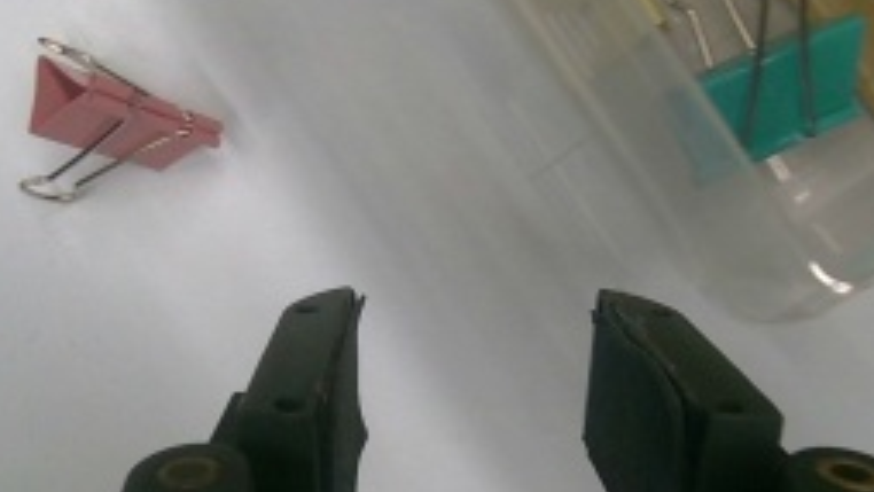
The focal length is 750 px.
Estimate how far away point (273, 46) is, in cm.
22.2
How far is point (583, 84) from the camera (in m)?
0.218
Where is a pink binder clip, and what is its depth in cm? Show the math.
Pixel: (94, 111)
Edge pixels: (33, 117), (217, 140)
Size in the image = sqrt((217 - 33)**2 + (140 - 117)**2) = 185 px
Physical size ~ 4.6 cm
Distance = focal length * physical size / size in the image = 750 * 4.6 / 185 = 18.6 cm
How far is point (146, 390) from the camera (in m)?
0.226
